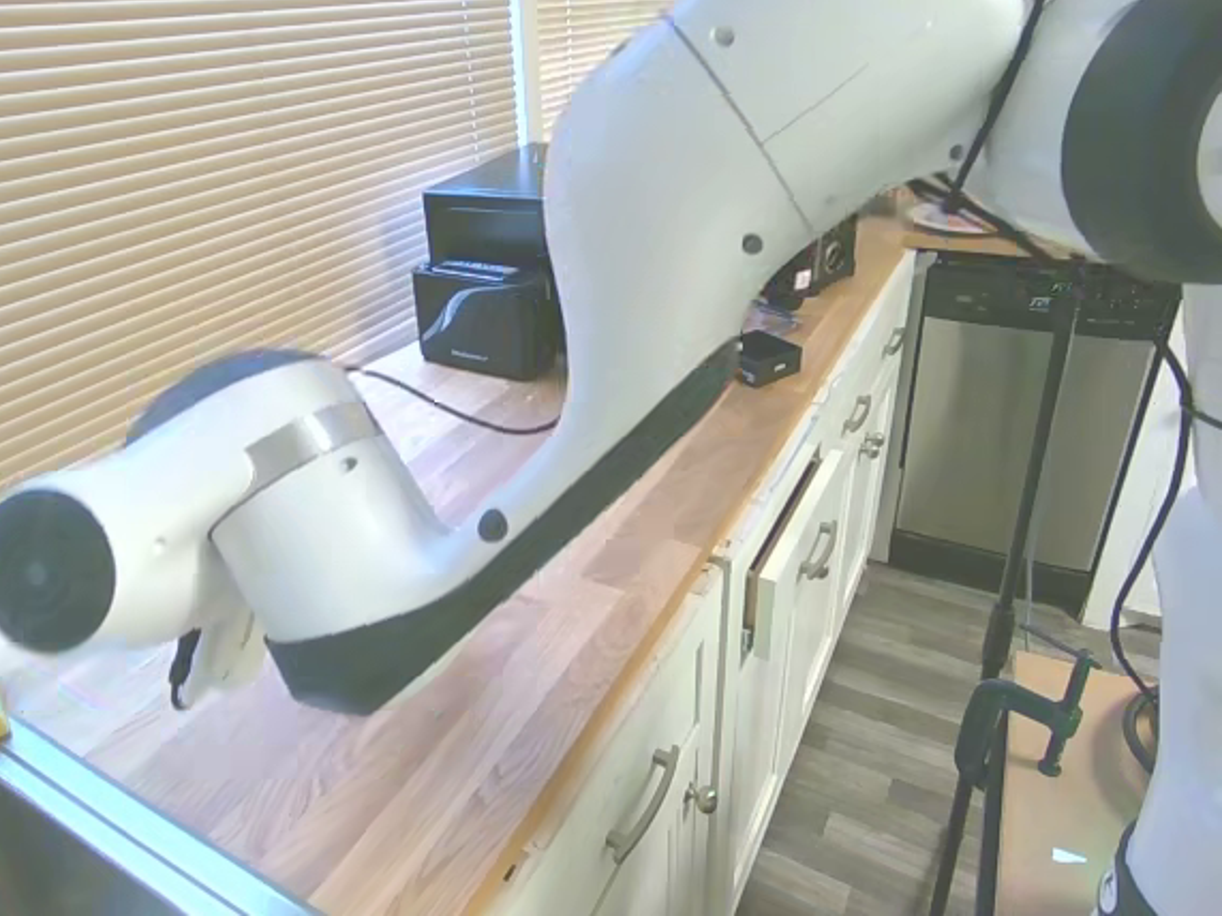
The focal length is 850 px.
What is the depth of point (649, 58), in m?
0.301
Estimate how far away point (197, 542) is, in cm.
38.3
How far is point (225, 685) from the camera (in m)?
0.538
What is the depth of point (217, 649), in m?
0.515
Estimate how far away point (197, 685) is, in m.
0.520
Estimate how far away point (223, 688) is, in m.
0.536
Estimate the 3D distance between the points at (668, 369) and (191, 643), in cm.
34.7
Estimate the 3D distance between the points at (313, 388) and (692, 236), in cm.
18.9
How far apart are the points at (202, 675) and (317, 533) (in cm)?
21.1
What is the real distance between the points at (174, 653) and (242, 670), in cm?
6.7
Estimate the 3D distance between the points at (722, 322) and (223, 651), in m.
0.375
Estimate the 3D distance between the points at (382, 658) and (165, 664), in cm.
23.1
